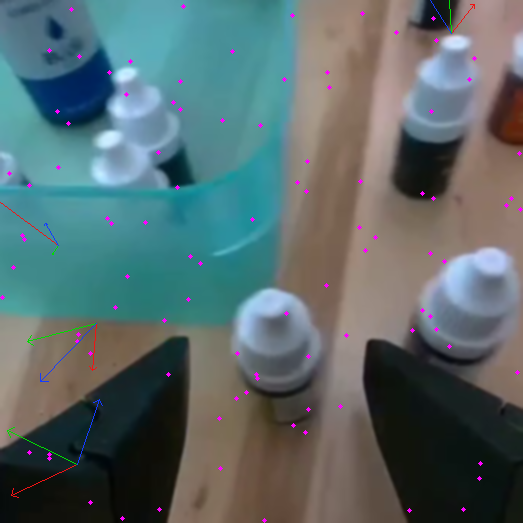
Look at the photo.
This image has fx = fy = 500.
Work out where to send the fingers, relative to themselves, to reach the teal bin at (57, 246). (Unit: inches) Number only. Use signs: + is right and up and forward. -1.9, +1.1, +0.0
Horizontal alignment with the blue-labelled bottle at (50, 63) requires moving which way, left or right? left
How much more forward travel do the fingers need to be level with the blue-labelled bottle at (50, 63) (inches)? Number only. 3.4
